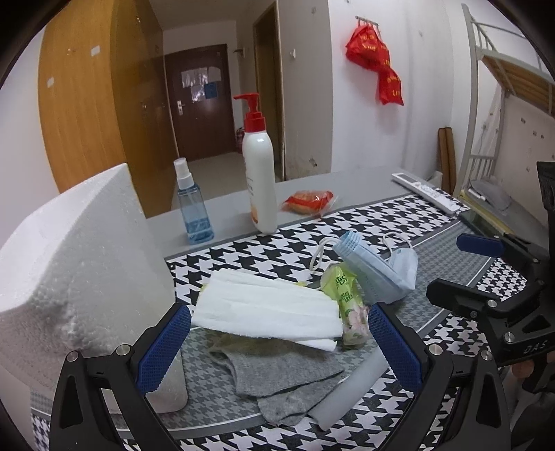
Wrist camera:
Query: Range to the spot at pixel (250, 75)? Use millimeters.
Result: 2235 millimeters
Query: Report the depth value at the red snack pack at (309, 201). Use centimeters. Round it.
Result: 35 centimeters
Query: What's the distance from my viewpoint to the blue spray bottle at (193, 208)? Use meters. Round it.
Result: 0.28 meters
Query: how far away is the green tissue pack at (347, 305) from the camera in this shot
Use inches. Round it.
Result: 7 inches
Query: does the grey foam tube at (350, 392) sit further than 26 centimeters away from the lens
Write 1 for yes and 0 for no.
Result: 0
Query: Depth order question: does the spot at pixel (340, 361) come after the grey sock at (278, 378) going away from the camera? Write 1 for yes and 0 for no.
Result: 1
